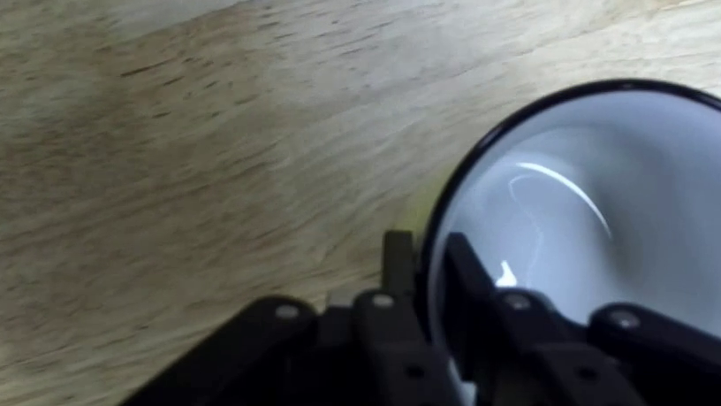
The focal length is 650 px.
(1) i need the depth for the mug at (674,206)
[a] 0.096 m
[b] 0.193 m
[c] 0.388 m
[d] 0.780 m
Solution: [b]
(2) Depth reading at the surface at (451,237)?
[a] 0.165 m
[b] 0.283 m
Solution: [a]
(3) Now find how far the mug at (674,206) is from the surface at (603,108).
[a] 0.042 m
[b] 0.021 m
Solution: [a]
(4) Camera distance of the surface at (603,108)?
[a] 0.085 m
[b] 0.173 m
[c] 0.042 m
[d] 0.352 m
Solution: [b]
(5) Compute the depth of the surface at (187,112) in camera coordinates.
[a] 0.859 m
[b] 0.124 m
[c] 0.451 m
[d] 0.237 m
Solution: [d]
(6) Quick one: depth of the surface at (225,308)?
[a] 0.234 m
[b] 0.342 m
Solution: [a]
(7) If you measured straight from the surface at (261,15) to the surface at (225,308) with a ruler, what would you get?
[a] 0.018 m
[b] 0.033 m
[c] 0.109 m
[d] 0.060 m
Solution: [c]
